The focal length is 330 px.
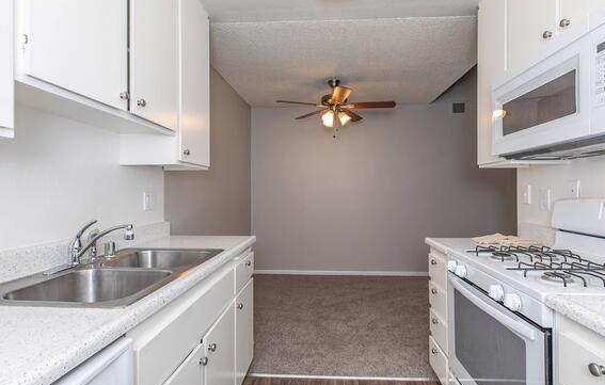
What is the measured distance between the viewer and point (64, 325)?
2.43 ft

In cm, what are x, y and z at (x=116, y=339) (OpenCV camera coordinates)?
(-44, 35, 78)

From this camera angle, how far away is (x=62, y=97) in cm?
104

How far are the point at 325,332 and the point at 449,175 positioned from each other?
9.78 ft

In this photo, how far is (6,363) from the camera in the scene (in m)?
0.58

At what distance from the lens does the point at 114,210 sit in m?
1.71

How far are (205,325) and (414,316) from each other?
234cm

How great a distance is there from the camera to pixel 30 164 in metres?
1.25

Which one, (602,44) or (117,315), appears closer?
(117,315)

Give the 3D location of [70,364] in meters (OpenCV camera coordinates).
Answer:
(-0.42, 0.31, 0.61)

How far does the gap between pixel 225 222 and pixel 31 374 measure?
10.1ft

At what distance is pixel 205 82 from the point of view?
7.05ft

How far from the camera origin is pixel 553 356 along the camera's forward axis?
91 cm

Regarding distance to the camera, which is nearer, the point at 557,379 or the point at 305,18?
the point at 557,379

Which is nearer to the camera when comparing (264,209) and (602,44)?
(602,44)

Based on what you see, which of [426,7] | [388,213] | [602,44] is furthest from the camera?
[388,213]

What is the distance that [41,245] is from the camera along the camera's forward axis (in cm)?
126

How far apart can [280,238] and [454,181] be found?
8.56 ft

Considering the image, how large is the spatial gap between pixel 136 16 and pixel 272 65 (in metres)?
1.88

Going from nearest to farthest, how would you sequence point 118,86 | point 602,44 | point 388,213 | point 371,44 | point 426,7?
point 602,44
point 118,86
point 426,7
point 371,44
point 388,213

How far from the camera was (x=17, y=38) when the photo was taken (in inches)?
34.0

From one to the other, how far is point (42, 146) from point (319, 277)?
12.1 ft

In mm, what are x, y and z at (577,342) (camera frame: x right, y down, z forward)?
(717, 391, 821)
